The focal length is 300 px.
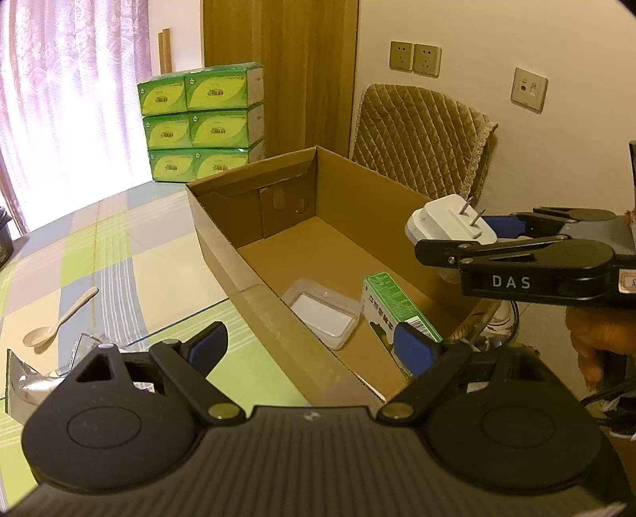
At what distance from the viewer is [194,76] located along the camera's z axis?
470mm

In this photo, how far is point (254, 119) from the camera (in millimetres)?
552

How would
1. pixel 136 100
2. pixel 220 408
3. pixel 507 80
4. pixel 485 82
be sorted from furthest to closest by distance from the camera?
1. pixel 136 100
2. pixel 485 82
3. pixel 507 80
4. pixel 220 408

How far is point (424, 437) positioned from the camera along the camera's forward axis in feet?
0.167

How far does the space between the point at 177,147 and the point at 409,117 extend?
1.954ft

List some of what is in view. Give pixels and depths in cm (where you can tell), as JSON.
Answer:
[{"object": "beige spoon", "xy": [60, 320]}, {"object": "adapter", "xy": [449, 225], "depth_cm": 20.2}, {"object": "open cardboard box", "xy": [223, 247], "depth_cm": 27.6}, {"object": "clear plastic floss case", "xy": [322, 312]}, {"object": "quilted chair", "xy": [421, 139], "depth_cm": 71.1}, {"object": "green carton", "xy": [392, 304], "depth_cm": 28.1}]

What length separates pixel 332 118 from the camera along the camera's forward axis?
2.992ft

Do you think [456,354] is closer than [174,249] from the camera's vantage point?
Yes

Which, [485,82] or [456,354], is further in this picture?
[485,82]

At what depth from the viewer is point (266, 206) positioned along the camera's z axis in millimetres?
439

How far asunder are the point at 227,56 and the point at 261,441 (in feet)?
2.550

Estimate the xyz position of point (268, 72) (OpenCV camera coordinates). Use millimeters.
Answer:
(-117, -486, 680)

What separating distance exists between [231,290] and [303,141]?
0.688 m

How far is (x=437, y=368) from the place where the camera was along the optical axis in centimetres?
7.7

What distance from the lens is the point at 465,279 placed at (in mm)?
147

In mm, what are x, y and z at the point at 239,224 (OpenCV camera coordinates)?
(-107, -45, 425)

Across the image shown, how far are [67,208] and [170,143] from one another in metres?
1.147

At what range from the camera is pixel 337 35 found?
729 millimetres
